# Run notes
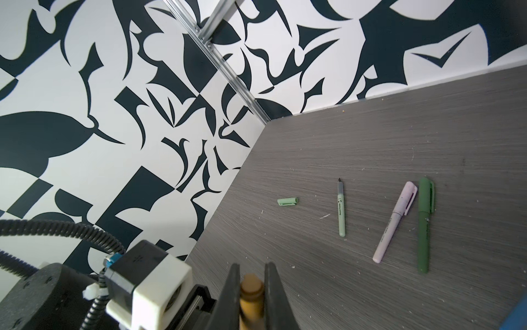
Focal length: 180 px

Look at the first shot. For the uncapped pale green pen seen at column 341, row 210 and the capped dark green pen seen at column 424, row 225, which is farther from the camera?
The more distant is the uncapped pale green pen.
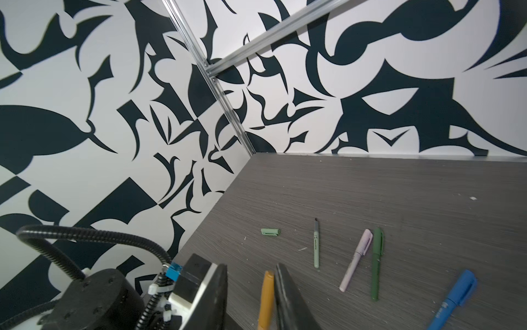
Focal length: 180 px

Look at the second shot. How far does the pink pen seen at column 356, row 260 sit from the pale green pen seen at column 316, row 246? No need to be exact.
Straight line: 3 in.
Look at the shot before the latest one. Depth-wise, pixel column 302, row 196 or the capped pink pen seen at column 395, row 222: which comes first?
That's the capped pink pen seen at column 395, row 222.
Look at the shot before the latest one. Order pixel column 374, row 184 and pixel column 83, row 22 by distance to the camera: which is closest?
The closer one is pixel column 374, row 184.
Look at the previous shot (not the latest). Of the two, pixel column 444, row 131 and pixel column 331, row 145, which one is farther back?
My answer is pixel column 331, row 145.
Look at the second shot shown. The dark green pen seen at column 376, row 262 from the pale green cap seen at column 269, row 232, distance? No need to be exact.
10 in or so.
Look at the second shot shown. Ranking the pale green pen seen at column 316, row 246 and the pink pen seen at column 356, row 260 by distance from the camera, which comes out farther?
Farther: the pale green pen
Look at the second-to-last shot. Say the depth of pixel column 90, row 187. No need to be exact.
Estimated at 22 in.
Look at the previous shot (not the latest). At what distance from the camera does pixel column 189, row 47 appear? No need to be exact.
27 in, roughly.
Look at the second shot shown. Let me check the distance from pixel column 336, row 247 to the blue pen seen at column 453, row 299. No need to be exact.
It comes to 7 in.
